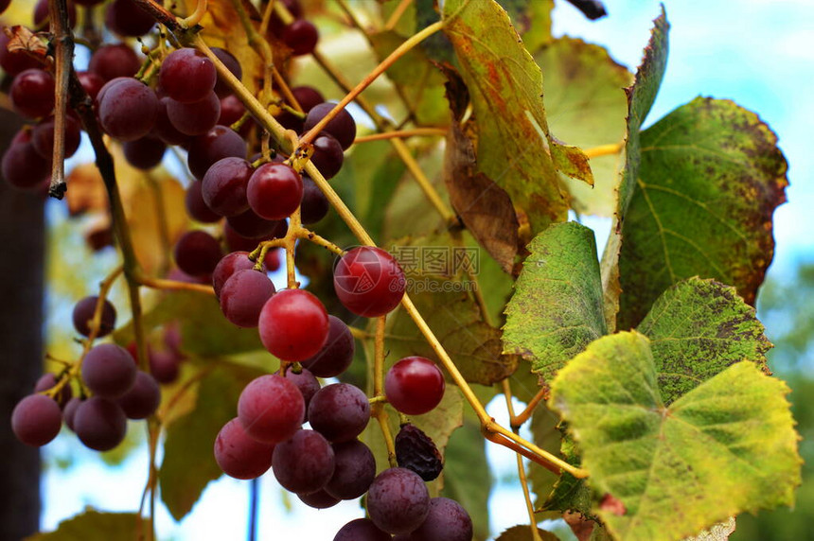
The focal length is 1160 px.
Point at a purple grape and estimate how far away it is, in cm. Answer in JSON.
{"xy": [398, 500], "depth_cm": 26.9}
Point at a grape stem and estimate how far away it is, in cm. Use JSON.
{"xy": [380, 390], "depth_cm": 28.9}
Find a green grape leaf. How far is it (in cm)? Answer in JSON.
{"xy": [632, 152], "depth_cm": 33.3}
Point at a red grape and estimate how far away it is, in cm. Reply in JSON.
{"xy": [293, 324], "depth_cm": 25.6}
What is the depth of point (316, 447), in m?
0.266
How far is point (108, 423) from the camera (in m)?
0.353
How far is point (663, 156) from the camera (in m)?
0.382
